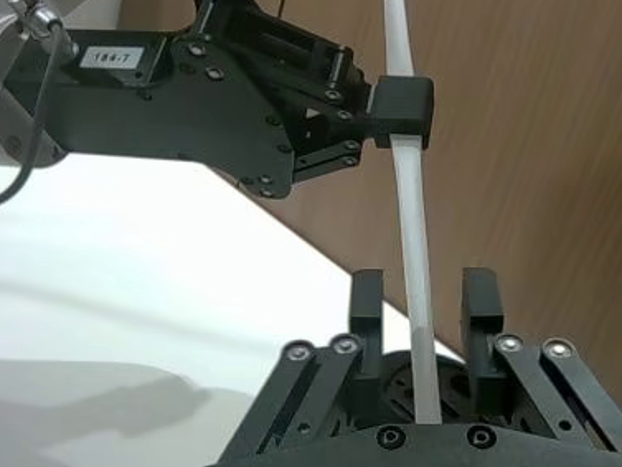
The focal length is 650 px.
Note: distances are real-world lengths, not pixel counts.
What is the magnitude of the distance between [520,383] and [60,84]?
0.19 meters

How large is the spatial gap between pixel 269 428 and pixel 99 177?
0.66 m

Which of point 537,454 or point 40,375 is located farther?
point 40,375

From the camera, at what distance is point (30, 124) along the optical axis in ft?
0.86

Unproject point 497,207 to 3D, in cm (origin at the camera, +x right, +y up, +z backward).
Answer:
(15.1, 2.1, -51.2)

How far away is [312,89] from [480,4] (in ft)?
1.19

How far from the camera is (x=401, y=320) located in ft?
1.92

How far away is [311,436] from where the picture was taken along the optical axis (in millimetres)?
138

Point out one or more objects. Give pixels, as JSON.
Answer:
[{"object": "straw", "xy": [411, 203]}]

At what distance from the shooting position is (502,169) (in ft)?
1.66

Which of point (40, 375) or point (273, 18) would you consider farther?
point (40, 375)

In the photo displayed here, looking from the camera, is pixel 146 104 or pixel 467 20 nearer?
pixel 146 104

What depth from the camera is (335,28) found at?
25.89 inches

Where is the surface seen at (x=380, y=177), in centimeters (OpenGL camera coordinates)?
(6.7, 5.4, -61.5)

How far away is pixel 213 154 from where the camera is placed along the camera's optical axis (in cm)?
26.1

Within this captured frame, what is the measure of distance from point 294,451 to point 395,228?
0.49 metres

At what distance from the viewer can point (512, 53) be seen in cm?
49.5

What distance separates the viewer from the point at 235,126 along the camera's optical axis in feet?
0.79
